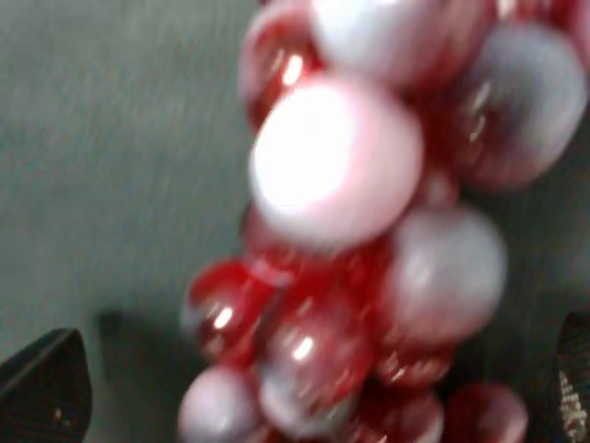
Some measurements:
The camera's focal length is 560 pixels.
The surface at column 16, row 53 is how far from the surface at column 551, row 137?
Approx. 0.099 m
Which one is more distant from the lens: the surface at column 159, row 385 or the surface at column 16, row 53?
The surface at column 159, row 385
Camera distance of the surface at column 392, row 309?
Approx. 0.086 m
